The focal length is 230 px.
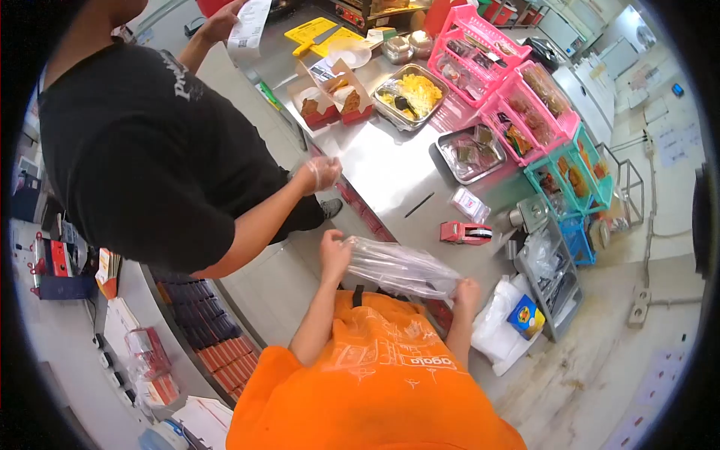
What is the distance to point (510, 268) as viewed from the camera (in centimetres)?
73.3

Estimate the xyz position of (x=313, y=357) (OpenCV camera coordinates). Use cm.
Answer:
(-9.3, 25.1, 36.8)

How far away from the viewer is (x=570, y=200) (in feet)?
2.201

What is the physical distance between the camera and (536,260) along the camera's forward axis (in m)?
0.645

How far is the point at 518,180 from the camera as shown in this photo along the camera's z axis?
807mm

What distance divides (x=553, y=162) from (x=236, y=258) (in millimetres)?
1021

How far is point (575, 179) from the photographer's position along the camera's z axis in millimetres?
643

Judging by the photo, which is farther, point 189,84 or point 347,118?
point 347,118

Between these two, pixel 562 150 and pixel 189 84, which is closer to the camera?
pixel 189 84

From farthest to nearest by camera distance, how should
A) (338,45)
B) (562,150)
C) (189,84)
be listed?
(338,45) → (562,150) → (189,84)

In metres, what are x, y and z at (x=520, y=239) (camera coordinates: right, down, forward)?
(0.603, 0.066, 0.728)

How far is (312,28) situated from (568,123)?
1241 millimetres

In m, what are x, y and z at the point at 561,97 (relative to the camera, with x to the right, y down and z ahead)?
(0.749, -0.473, 0.515)

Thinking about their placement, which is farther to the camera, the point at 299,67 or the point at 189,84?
the point at 299,67

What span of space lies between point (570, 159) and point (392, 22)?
0.996 metres

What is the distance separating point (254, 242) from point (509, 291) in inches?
30.81

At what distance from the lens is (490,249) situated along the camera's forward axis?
0.750m

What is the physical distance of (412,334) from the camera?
37.0 cm

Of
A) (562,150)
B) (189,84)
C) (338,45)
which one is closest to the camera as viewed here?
(189,84)

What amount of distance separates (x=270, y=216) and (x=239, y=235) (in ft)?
0.234

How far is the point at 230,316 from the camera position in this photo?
118.4 cm

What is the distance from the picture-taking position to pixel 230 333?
1101 mm

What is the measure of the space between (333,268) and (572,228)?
1.156m
